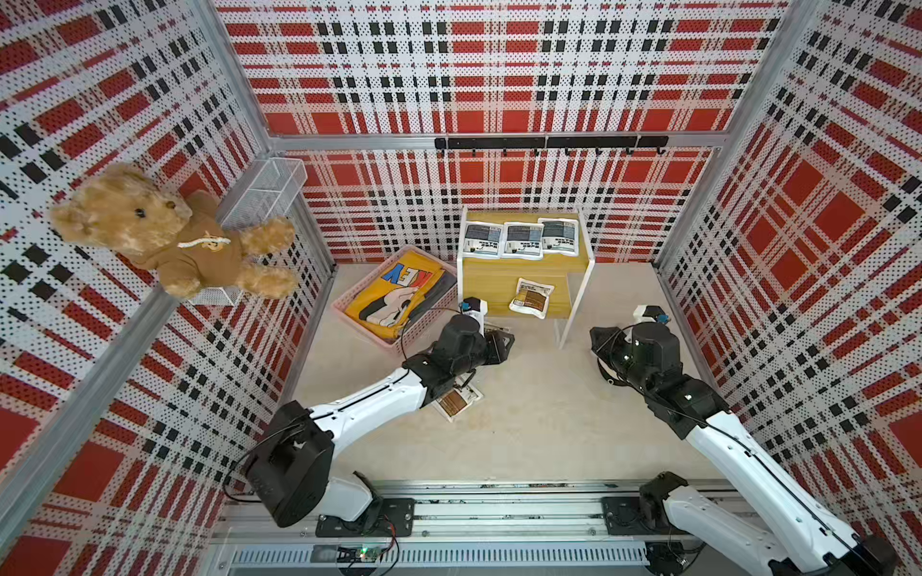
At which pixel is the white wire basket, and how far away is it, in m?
(272, 186), 0.900 m
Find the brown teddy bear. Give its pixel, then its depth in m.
(122, 207), 0.491 m
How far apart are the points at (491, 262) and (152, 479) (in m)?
0.73
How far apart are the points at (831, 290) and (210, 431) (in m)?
1.27
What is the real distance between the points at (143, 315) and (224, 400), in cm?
28.3
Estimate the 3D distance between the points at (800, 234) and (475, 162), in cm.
77.2
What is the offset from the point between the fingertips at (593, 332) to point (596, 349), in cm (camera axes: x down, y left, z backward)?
2.1, 2.9, 11.0
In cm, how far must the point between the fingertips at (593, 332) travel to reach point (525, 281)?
26.0
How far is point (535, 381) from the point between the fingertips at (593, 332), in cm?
26.7
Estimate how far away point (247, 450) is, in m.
0.85
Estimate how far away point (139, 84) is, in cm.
59.0
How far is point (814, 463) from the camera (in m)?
0.71
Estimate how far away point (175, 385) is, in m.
0.65
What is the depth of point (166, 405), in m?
0.63
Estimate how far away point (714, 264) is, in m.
1.01
